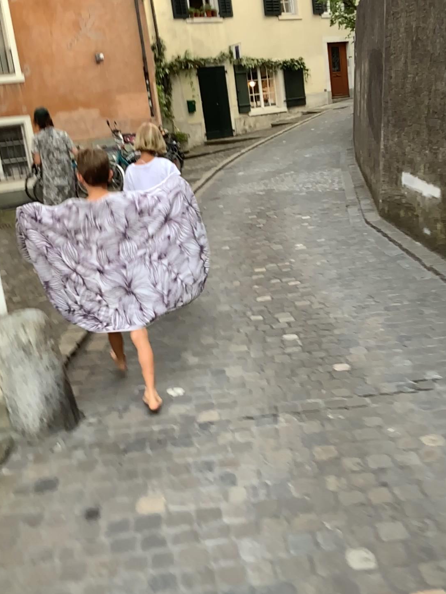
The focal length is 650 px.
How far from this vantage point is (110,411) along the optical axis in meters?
3.17

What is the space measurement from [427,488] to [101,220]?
1801 millimetres

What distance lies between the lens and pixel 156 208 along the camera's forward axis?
3159 mm

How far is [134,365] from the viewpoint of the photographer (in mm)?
3638

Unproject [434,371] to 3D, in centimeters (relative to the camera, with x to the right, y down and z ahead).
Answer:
(104, 37, 321)

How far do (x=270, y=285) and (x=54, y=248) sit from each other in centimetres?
212

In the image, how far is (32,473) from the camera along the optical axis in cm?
268

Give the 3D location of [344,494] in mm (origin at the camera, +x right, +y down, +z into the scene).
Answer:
(433, 704, 2347)

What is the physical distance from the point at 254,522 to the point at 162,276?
133 cm

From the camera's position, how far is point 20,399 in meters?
2.94

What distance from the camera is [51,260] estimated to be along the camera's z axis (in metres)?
3.10

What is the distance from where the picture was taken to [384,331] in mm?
3786

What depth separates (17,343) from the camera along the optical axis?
2.89 m

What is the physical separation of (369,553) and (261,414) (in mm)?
1016

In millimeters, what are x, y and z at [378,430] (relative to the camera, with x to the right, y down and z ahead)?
(651, 557, 2746)

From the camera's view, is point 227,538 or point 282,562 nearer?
point 282,562

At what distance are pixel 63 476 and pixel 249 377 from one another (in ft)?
3.68

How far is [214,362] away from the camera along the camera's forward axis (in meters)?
3.65

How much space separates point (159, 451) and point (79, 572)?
714 mm
